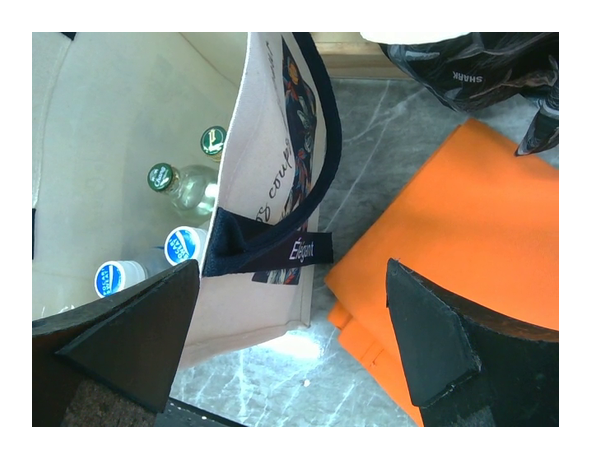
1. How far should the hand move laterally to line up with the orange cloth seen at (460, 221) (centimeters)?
right: 16.8 centimeters
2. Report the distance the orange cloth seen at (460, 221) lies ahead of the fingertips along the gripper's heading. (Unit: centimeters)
13.8 centimeters
